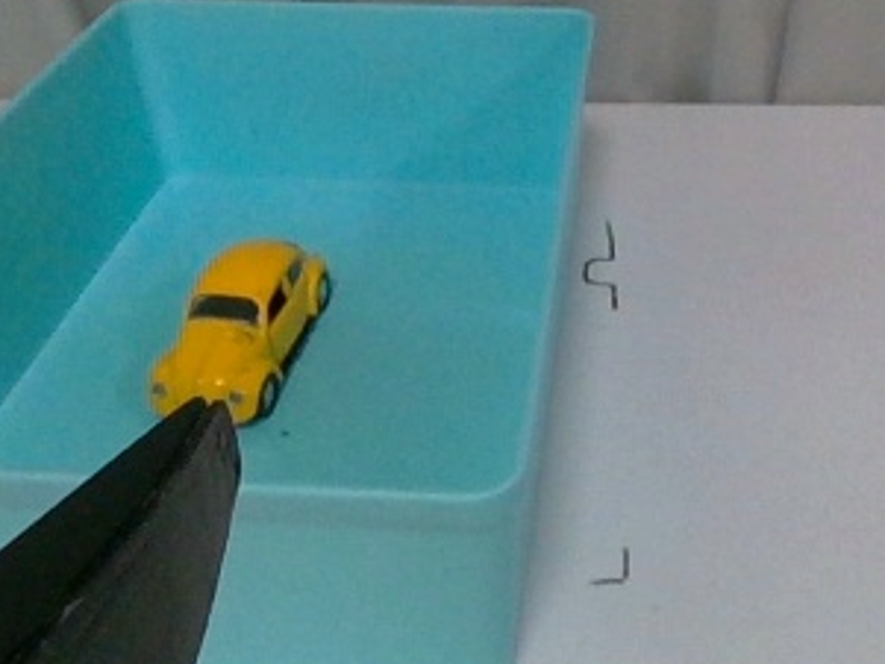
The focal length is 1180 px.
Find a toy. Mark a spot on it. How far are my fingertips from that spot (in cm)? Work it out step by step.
Where the fingertips would meet: at (687, 408), depth: about 10.2 cm
Toy: at (263, 292), depth: about 45.6 cm
Forward = object depth - fingertip depth = 45.6 - 10.2 = 35.4 cm
Right of the fingertips: about -13.4 cm
Down from the fingertips: about 3.0 cm
Distance = sqrt(forward^2 + right^2 + down^2) = sqrt(35.4^2 + (-13.4)^2 + 3.0^2) = 38.0 cm
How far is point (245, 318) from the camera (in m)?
0.450
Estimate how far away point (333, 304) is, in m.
0.521
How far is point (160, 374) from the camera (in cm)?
44.8
